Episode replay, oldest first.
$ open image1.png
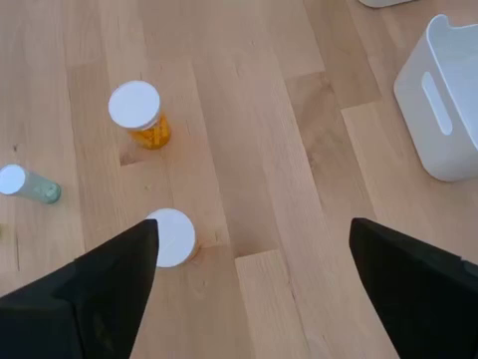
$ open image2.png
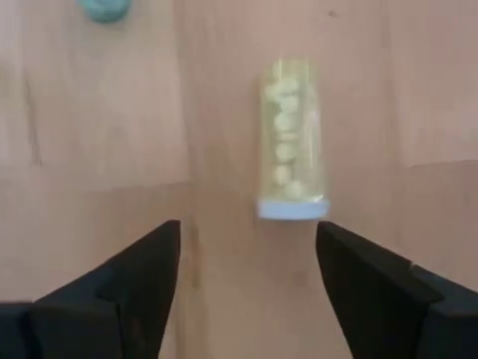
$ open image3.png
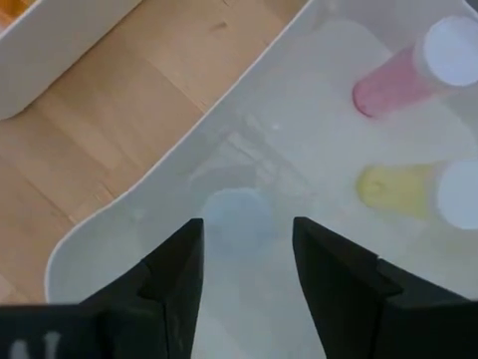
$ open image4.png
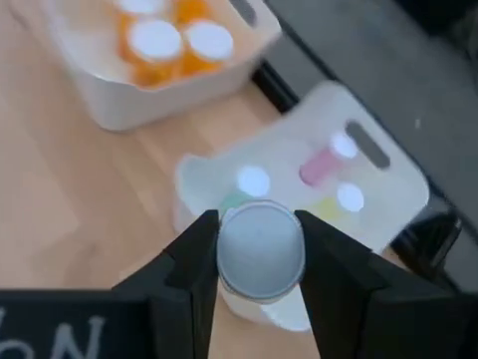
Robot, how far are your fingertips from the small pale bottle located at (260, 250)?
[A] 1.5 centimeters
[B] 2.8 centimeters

[A]

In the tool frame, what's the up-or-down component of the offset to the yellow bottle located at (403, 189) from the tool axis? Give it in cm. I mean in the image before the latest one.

up: 0.3 centimeters

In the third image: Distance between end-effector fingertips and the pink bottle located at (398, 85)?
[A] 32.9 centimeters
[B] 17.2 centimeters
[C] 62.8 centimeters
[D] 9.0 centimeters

[D]

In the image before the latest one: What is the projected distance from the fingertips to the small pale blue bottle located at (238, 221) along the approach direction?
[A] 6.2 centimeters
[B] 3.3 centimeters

[A]

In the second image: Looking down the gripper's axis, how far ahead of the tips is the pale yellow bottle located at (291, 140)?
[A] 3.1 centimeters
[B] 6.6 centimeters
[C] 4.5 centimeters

[C]

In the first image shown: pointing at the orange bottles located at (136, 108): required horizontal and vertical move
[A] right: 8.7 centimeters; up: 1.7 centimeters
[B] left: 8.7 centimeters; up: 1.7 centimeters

[B]

